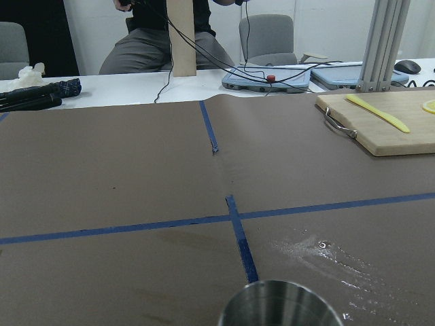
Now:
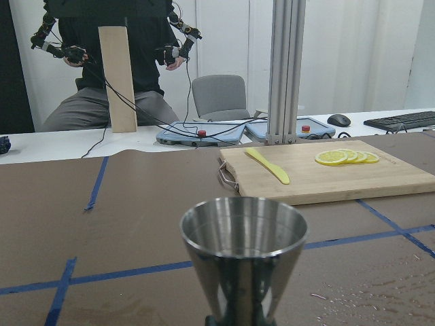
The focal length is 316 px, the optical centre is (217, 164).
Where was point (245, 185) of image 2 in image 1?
[365, 133]
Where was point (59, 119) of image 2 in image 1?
[117, 62]
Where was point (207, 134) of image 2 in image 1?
[276, 79]
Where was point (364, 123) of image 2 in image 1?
[433, 70]
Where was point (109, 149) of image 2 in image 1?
[176, 94]
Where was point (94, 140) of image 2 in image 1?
[160, 84]
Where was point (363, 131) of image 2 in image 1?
out of view
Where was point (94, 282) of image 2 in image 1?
[261, 217]
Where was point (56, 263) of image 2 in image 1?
[216, 200]
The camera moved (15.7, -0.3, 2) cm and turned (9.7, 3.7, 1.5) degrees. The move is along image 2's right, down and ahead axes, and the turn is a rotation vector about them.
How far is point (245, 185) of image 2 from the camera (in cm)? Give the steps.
Match in image 1: (365, 133)
Lens distortion: small
Without the rotation = (365, 133) rotated by (-9.7, -3.7, -1.5) degrees = (340, 183)
Shift in x = 340 - 245 = 95 px
Pixels from centre = 340 - 217 = 123 px
Depth = (focal length · move right - pixels from centre · move ahead) / shift = (316 · 15.7 - 123 · 2) / 95 = (4961.2 - 246) / 95 = 4715.2 / 95 = 49.6 cm
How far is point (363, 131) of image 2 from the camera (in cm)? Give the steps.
Match in image 1: out of view, so can't triangulate
Depth by eye ≈ 123.4 cm
